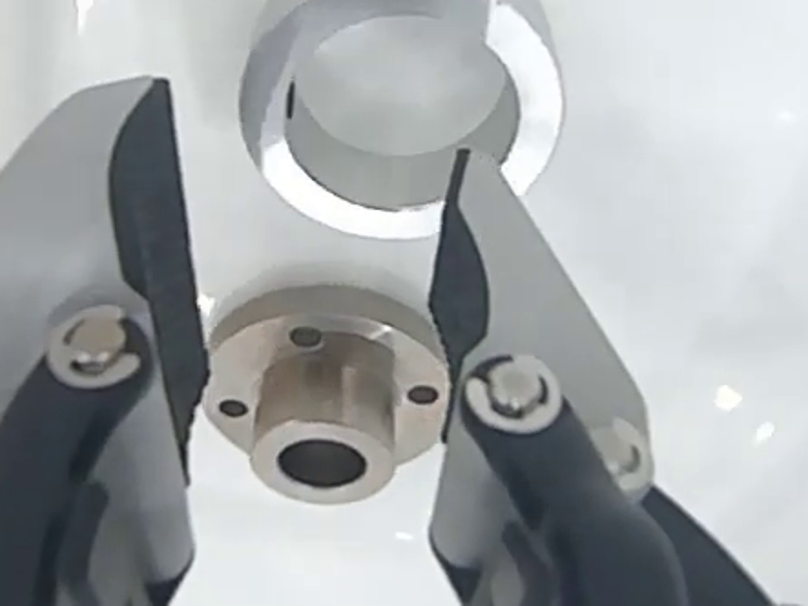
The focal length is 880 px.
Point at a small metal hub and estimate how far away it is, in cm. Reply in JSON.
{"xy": [321, 402], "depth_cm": 17.1}
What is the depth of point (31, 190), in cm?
10.0
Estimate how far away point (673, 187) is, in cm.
15.9
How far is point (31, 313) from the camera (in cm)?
9.1
